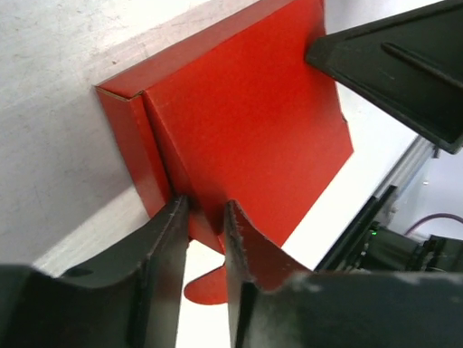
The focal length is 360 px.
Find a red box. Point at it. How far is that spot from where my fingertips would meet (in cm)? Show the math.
Where the fingertips would meet: at (205, 205), depth ≈ 14.9 cm
Red box: at (223, 117), depth ≈ 14.6 cm
Ahead = object depth − fingertip depth = 14.6 − 14.9 = -0.3 cm
Right of the fingertips ≈ 0.8 cm
Down from the fingertips ≈ -3.6 cm
Straight-line distance = √(ahead² + right² + down²) = √((-0.3)² + 0.8² + (-3.6)²) = 3.7 cm
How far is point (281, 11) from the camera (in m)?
0.16
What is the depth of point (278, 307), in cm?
3.1
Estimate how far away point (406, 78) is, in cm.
15.4
